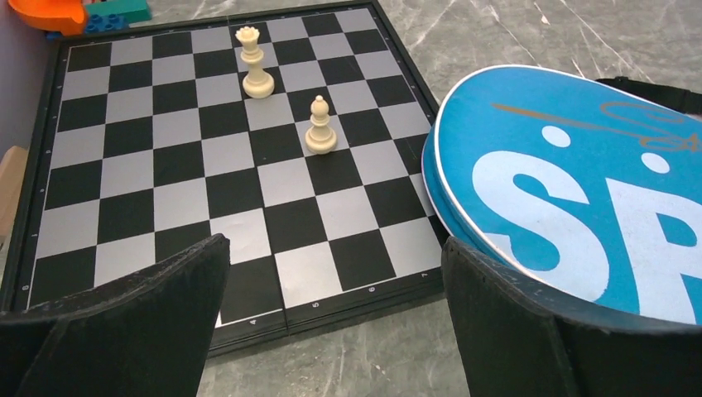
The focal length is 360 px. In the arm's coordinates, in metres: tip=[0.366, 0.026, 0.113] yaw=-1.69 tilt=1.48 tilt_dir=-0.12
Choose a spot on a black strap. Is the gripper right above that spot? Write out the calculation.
Black strap: pixel (676, 98)
Going straight down, the gripper lands at: (336, 302)
Error right in the image ≈ 0.316 m
Error up in the image ≈ 0.201 m
Image right, in the arm's axes = (cos(yaw), sin(yaw)) = (cos(-1.69), sin(-1.69)) = (-0.119, -0.993)
Image up, in the arm's axes = (-sin(yaw), cos(yaw)) = (0.993, -0.119)
Move = error right · image right + error up · image up = 0.316 · (-0.119, -0.993) + 0.201 · (0.993, -0.119) = (0.162, -0.338) m
New position = tip + move = (0.366, 0.026) + (0.162, -0.338) = (0.528, -0.312) m
Distance to move = √(0.162² + (-0.338)²) = 0.375 m
Lined up (within 0.02 m)? 0.375 ≥ 0.02, so no
